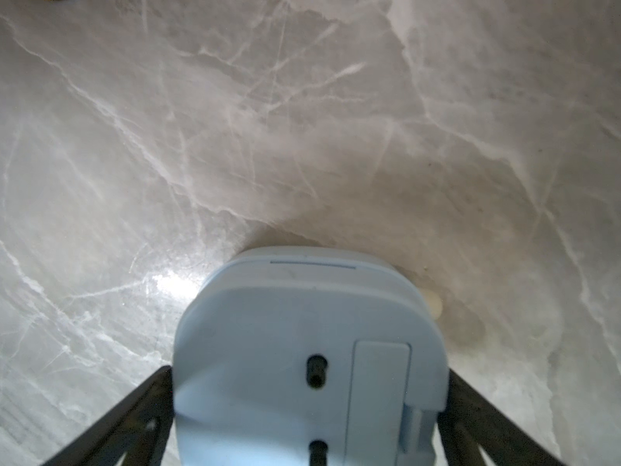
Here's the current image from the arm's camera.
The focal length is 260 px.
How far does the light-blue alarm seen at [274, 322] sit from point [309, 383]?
~0.8 inches
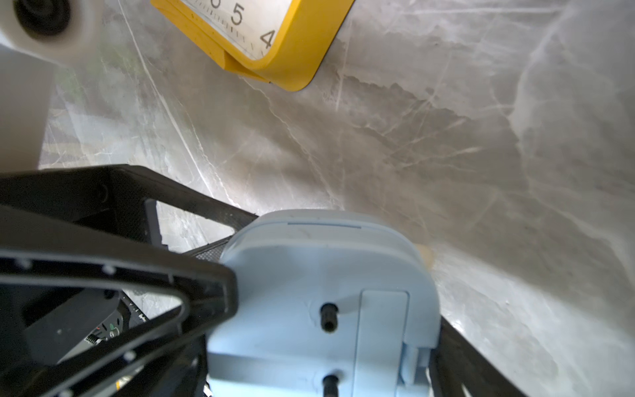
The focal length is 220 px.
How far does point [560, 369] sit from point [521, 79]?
~5.5 inches
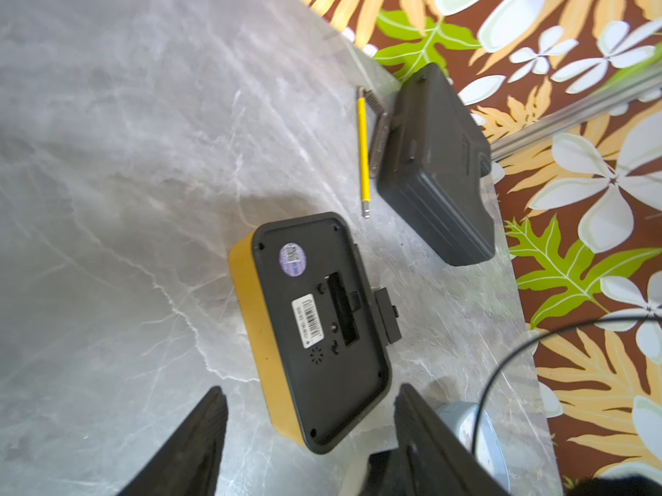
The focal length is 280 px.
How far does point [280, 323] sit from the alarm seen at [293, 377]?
~1.3 inches
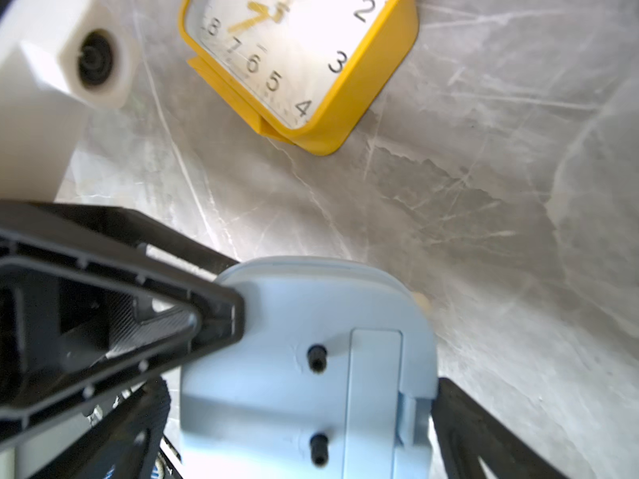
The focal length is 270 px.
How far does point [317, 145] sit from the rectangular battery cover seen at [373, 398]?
~5.2 inches
